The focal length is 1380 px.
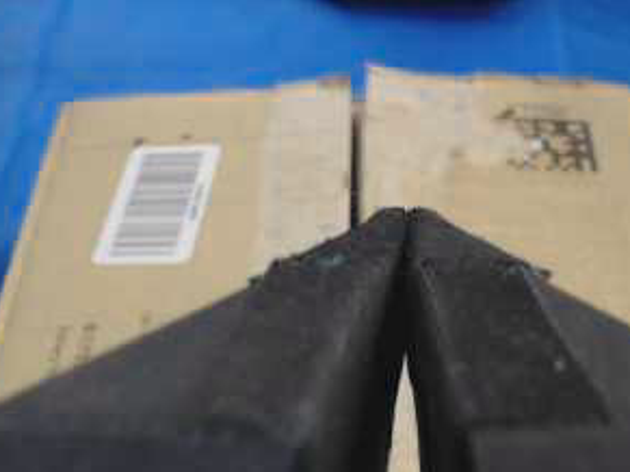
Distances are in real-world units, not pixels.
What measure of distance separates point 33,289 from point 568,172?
0.570ft

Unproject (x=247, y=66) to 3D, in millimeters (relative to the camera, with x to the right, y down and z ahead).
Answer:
(-34, -87, 703)

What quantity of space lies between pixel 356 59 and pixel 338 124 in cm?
24.4

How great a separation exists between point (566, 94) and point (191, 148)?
0.444 ft

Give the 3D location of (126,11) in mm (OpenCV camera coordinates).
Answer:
(-102, -121, 749)

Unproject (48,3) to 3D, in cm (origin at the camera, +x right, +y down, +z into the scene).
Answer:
(-14.5, -12.7, 75.6)

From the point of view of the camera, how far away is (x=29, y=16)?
0.744 m

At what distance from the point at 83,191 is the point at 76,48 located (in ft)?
0.959

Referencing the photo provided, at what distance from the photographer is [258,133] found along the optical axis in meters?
0.469

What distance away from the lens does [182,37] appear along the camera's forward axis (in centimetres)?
72.6

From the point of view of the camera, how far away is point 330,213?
0.427 metres

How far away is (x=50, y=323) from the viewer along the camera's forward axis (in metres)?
0.386

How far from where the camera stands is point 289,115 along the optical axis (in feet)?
1.568

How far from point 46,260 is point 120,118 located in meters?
0.084

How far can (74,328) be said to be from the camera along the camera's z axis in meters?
0.384

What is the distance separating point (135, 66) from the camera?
70.1cm

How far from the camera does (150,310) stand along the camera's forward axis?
0.390 metres
